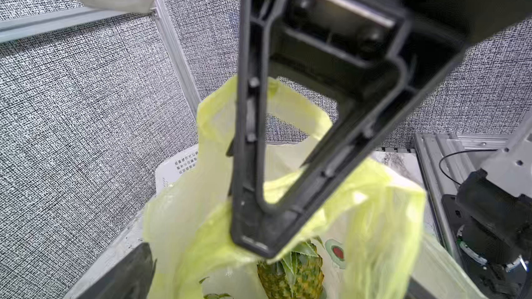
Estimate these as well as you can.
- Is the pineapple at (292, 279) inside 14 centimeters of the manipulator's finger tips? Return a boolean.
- False
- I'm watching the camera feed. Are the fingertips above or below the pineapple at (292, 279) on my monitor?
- Above
